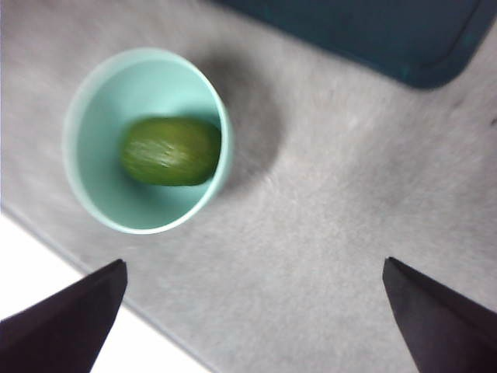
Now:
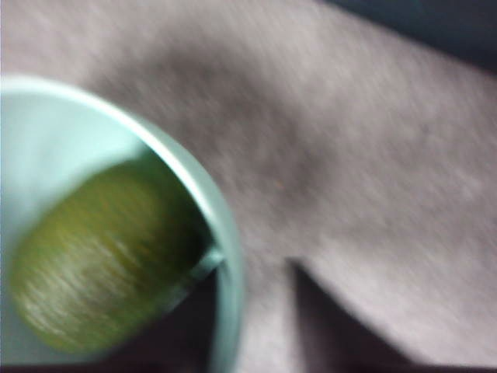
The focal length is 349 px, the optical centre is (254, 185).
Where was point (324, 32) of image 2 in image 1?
[285, 46]
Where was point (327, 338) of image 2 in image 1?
on the gripper
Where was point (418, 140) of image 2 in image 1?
[328, 98]
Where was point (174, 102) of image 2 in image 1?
[210, 79]
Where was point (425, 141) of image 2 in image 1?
[331, 98]
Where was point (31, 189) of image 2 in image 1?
[135, 110]
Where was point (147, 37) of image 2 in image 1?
[201, 47]
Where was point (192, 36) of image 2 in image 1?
[223, 47]
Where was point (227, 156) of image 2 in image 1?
[234, 106]
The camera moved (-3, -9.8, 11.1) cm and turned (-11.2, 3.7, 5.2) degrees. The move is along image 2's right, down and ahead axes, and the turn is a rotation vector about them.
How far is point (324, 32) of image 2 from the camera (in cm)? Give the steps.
Same point in image 1: (285, 46)
Lens distortion: small
Corrected for the turn = (285, 46) rotated by (11.2, -3.7, -5.2) degrees = (247, -42)
Parallax in x = 247 - 324 = -77 px
Pixels from centre = 247 - 254 = -7 px
Depth = (focal length · move right - pixels from centre · move ahead) / parallax = (349 · (-3) - (-7) · 11.1) / (-77) = (-1047 - (-77.7)) / (-77) = -969.3 / (-77) = 12.6 cm
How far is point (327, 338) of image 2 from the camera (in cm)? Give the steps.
Same point in image 1: it moves with the camera, so can't triangulate
Estimated depth ≈ 7.6 cm
